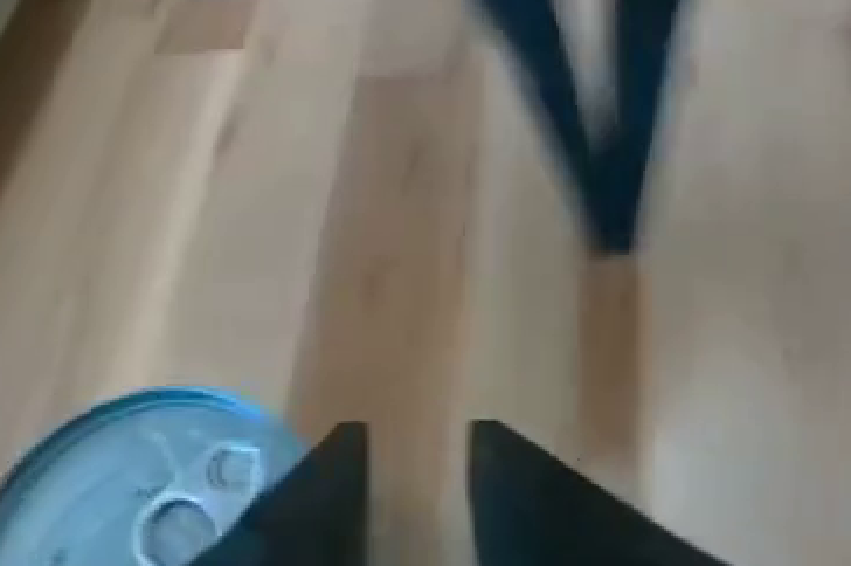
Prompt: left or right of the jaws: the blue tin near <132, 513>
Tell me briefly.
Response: Left, as far as I can tell.

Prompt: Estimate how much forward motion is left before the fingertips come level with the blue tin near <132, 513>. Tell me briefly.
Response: Approximately 39 millimeters.

